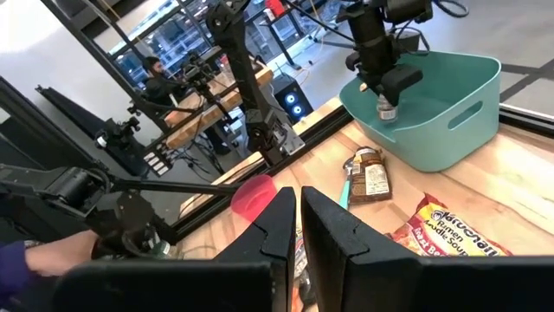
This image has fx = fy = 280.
How far does the teal bin at column 445, row 125 lie from the point of view of this shot?

Close to 41.9 cm.

Tell me if the brown sachet at column 370, row 183 would slide into a 3 cm opening without touching the sides.

No.

From where the camera stands, is the brown sachet at column 370, row 183 or the packet at column 435, row 234 closer?

I'd say the packet.

Distance, the brown sachet at column 370, row 183 to the teal bin at column 445, row 125?

Just about 16.3 cm.

